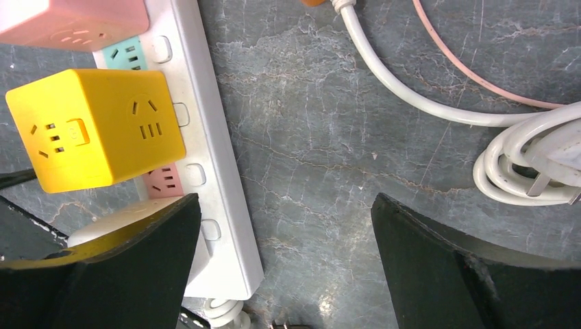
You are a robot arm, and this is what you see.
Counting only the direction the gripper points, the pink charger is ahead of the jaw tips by 73 mm.
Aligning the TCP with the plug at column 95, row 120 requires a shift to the left.
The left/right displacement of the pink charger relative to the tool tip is 108 mm left.
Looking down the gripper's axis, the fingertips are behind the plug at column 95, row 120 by 28 mm.
